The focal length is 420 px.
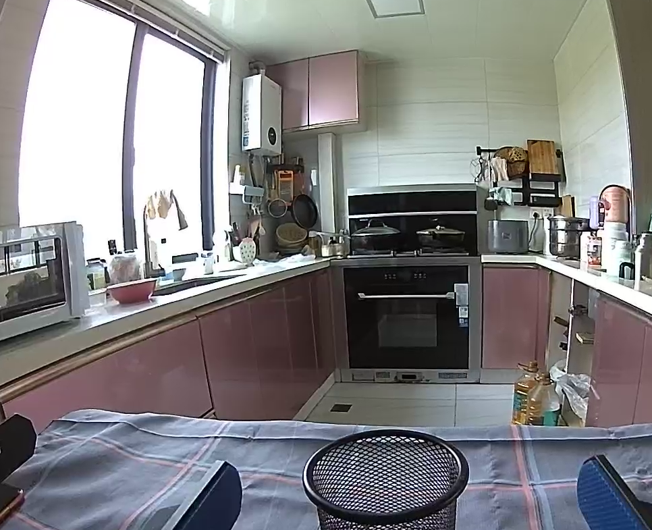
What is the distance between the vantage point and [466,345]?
2.317 m

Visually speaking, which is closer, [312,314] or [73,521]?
[73,521]

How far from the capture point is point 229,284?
1.436 m

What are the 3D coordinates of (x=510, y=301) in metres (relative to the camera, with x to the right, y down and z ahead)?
(1.051, 0.187, 2.207)

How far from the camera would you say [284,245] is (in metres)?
2.954

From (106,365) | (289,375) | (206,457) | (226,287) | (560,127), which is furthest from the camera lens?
(560,127)

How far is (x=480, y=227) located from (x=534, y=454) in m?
2.521

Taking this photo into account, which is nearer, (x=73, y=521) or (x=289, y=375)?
(x=73, y=521)

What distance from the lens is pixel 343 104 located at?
2726 millimetres

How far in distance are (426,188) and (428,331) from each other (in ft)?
3.280

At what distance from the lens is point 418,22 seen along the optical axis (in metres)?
2.239

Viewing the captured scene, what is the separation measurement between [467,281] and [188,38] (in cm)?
217.9

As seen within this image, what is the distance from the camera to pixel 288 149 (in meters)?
3.089

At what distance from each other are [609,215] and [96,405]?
1.935 m

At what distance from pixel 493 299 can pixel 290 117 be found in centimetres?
185.2

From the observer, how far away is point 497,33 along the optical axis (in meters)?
2.247

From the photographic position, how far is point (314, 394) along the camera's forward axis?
220.8 cm

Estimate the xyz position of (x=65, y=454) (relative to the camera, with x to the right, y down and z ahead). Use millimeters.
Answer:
(-317, 193, 378)

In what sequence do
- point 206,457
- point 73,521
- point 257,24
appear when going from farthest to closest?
1. point 257,24
2. point 206,457
3. point 73,521

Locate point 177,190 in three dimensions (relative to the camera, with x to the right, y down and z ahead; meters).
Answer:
(-0.856, -0.451, 2.252)

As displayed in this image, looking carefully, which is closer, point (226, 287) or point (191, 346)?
point (191, 346)

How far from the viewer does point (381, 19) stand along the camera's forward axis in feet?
7.310

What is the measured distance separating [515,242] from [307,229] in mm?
1446
